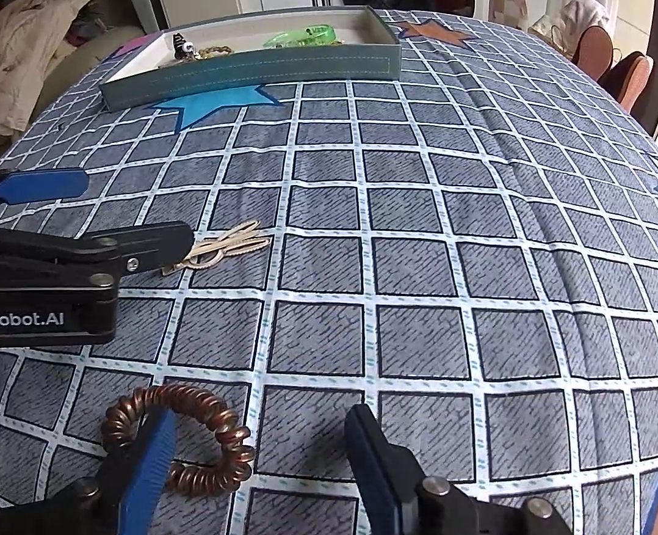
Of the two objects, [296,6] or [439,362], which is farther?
[296,6]

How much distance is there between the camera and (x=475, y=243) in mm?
182

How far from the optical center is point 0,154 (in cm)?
88.6

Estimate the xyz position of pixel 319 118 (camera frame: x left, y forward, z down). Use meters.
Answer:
(0.003, 0.265, -0.111)

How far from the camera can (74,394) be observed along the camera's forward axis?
0.427 feet

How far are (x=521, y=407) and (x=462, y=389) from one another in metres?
0.027

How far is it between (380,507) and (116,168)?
273mm

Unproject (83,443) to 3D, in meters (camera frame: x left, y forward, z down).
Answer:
(0.098, 0.116, 0.070)

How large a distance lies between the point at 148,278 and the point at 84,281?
0.281ft

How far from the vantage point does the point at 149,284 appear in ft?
0.555

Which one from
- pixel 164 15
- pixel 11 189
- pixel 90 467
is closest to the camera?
pixel 90 467

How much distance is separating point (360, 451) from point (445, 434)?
0.043m

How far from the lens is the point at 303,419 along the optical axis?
127 mm

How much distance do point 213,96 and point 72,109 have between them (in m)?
0.221

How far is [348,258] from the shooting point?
176mm

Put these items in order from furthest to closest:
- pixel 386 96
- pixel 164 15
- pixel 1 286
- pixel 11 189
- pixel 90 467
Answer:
pixel 164 15 > pixel 386 96 > pixel 11 189 > pixel 90 467 > pixel 1 286

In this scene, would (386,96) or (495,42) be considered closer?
(386,96)

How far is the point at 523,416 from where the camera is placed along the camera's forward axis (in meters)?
0.125

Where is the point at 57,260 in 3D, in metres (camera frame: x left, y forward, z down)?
(0.081, 0.093, -0.005)

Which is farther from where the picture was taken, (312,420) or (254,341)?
(254,341)

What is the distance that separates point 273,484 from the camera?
0.111 metres

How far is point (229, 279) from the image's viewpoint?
0.169m

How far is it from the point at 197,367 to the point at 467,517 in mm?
115
